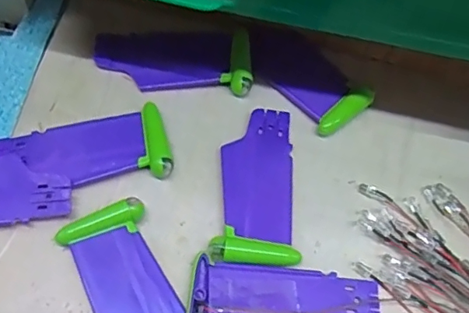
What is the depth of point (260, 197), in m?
0.268
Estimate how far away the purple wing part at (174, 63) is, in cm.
30.4
